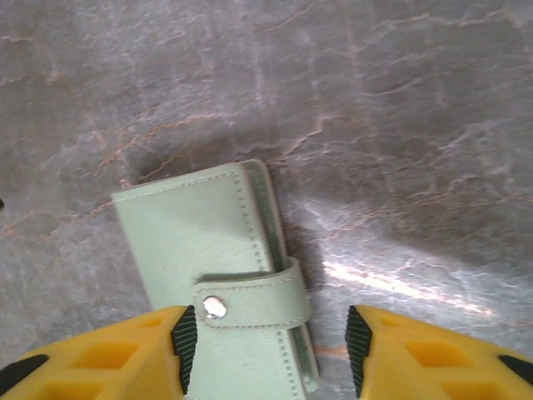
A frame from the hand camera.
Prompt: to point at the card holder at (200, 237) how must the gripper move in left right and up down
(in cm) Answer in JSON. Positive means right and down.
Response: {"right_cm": -2.7, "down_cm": -0.4}

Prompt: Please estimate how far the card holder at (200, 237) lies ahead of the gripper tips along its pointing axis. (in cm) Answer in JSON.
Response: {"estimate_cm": 3.6}

